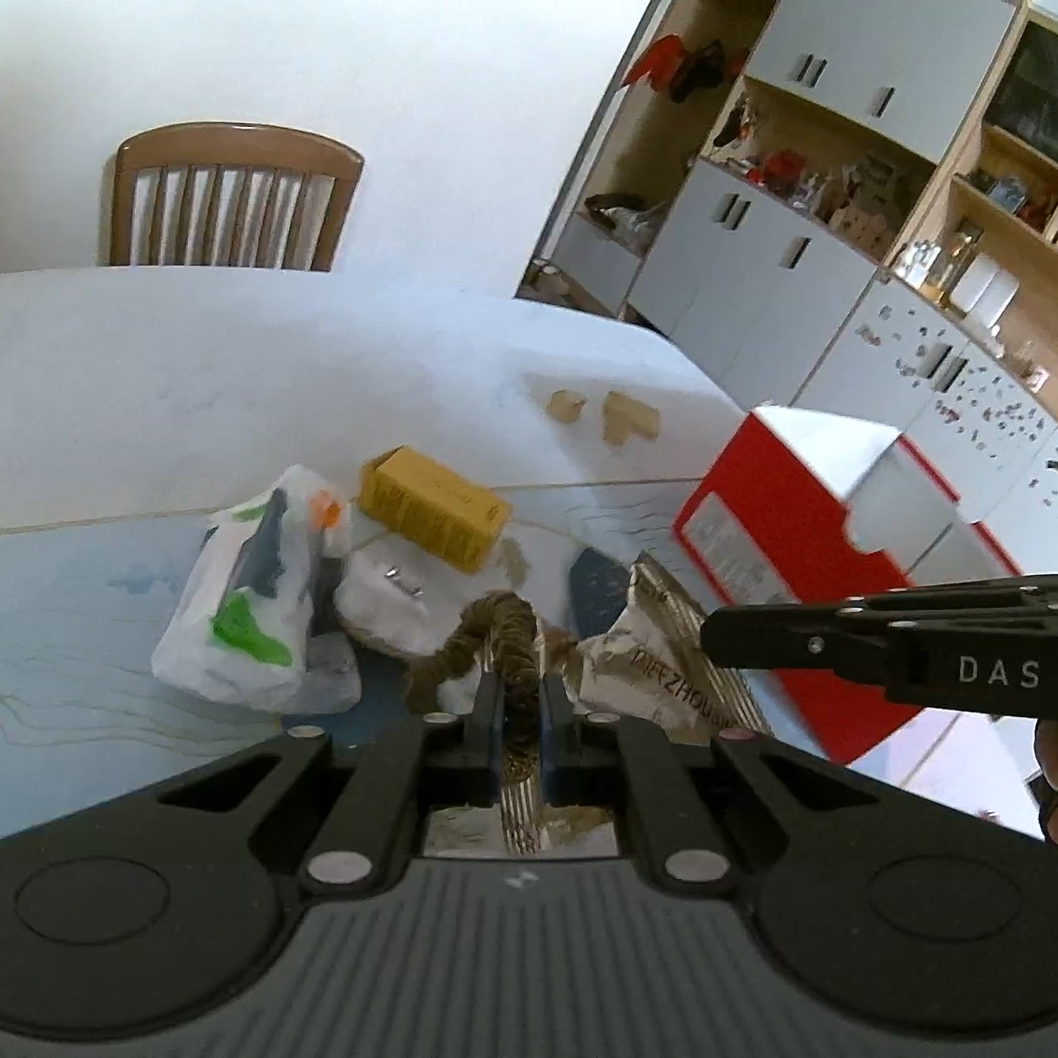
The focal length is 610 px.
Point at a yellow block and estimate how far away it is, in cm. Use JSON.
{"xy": [410, 494], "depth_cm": 30.6}
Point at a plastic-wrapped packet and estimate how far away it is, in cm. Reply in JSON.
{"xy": [233, 644], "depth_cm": 19.1}
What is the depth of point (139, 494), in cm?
27.3
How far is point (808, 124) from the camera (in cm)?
201.0
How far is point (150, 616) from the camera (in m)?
0.232
